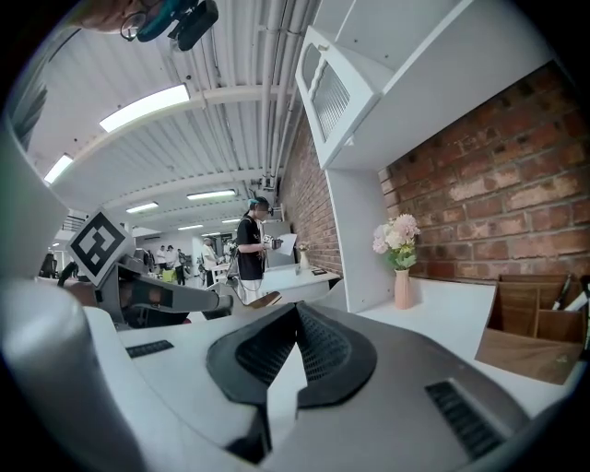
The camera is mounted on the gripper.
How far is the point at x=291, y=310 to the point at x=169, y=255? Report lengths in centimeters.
Around 502.5 cm
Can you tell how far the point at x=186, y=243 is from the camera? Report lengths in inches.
Around 139.3 in
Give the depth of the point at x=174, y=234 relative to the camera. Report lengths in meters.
Around 3.469 m
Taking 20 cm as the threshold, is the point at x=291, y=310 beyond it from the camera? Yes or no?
No
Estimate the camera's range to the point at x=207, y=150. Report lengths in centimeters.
Around 205.7 cm
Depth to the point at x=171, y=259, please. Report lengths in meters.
Around 3.309 m
